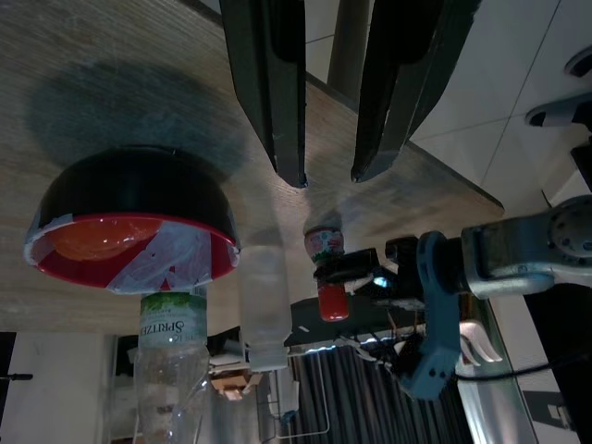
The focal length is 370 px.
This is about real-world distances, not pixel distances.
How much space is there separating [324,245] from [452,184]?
14.0 cm

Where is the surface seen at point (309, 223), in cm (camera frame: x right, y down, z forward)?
(1.5, -0.5, 38.2)

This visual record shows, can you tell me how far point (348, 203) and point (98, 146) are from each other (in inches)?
8.41

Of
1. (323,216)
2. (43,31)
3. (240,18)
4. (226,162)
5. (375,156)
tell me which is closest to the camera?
(240,18)

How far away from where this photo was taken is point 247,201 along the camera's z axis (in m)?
0.318

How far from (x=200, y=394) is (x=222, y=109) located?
0.232m

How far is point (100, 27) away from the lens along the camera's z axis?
16.2 centimetres

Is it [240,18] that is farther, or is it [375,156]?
[375,156]

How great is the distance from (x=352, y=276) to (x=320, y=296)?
0.046 meters

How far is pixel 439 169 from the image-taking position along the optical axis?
12.25 inches

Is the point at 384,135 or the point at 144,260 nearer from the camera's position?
the point at 384,135

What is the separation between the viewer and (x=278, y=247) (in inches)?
16.99

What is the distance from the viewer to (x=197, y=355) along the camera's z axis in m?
0.326

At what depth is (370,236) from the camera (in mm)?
439

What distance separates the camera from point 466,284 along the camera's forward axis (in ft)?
1.024

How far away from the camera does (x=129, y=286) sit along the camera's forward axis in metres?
0.290

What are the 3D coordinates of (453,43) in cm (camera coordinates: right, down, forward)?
(2.7, -3.2, 6.3)

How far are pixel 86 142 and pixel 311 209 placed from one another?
195 millimetres

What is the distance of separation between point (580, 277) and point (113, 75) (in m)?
0.335

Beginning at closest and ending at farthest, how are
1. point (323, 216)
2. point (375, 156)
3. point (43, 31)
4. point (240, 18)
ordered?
point (240, 18) → point (375, 156) → point (43, 31) → point (323, 216)

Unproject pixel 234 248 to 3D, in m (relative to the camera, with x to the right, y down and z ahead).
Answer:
(-0.041, 0.013, 0.248)

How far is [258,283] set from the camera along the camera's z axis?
1.352 ft

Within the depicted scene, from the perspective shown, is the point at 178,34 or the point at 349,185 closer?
the point at 178,34
